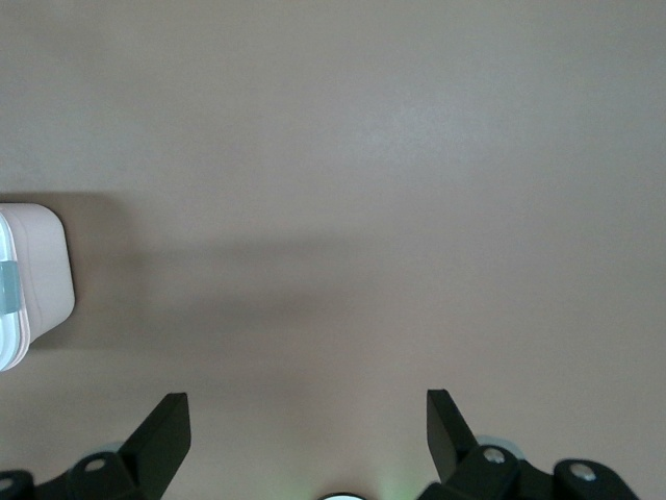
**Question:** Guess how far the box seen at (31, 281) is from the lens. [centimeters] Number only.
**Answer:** 54.1

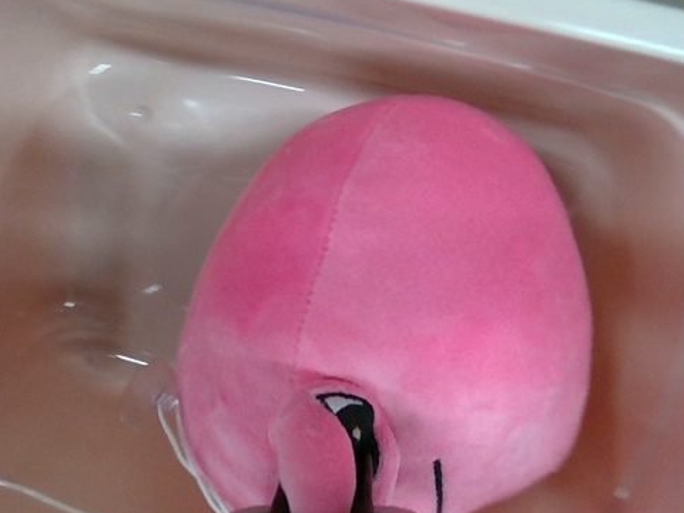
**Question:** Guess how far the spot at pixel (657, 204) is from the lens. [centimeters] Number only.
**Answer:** 26.2

